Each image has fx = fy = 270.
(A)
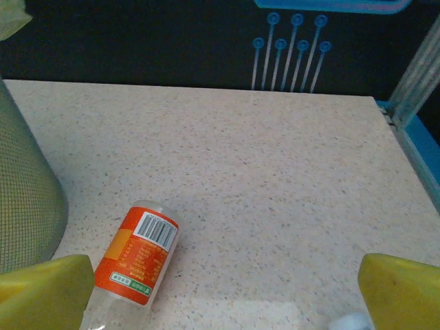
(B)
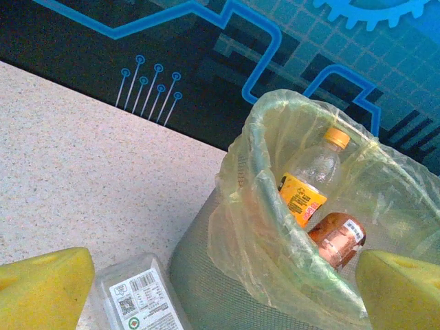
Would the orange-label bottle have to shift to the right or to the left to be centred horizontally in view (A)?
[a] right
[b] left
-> a
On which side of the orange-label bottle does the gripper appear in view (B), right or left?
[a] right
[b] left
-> b
